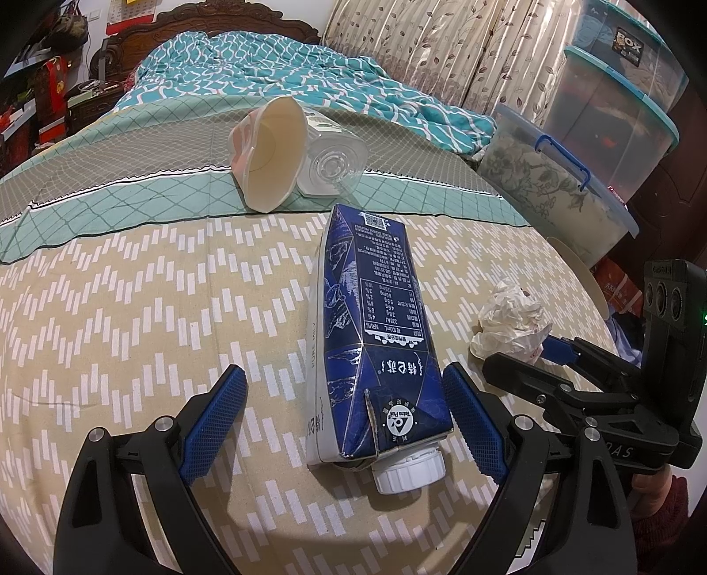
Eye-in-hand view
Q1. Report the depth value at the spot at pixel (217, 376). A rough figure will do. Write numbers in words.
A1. Four inches

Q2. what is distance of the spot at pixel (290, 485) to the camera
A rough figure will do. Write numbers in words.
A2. Four inches

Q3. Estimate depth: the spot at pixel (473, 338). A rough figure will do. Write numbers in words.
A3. Six inches

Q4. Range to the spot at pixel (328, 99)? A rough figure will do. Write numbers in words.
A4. Twenty inches

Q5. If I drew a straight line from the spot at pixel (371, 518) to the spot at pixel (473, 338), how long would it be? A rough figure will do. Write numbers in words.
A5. Five inches

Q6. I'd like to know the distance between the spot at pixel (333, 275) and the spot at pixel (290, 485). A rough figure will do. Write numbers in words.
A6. Four inches

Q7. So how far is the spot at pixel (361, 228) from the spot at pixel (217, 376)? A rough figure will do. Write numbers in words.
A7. Four inches

